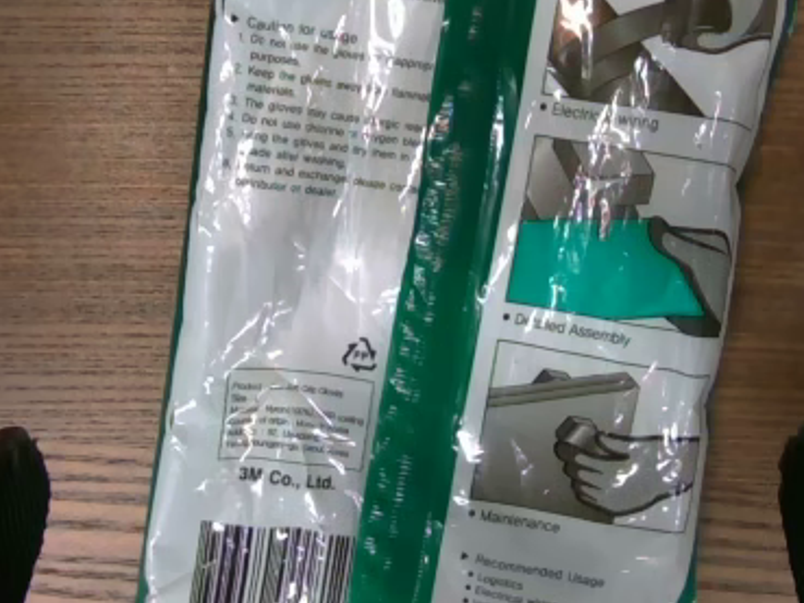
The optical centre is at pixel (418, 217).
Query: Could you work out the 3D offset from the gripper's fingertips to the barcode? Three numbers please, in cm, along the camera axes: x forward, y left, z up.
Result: 7.1, 3.4, -4.9
